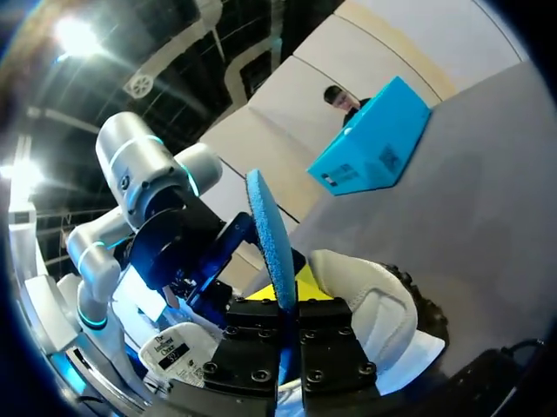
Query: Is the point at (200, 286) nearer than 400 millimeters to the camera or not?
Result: Yes
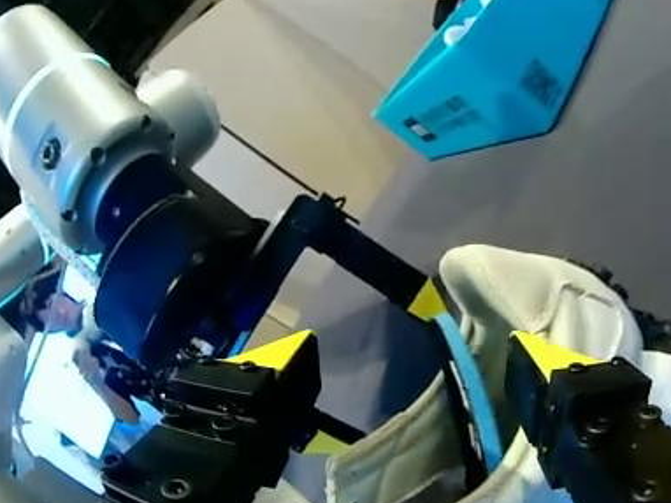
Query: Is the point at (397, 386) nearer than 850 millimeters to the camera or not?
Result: Yes
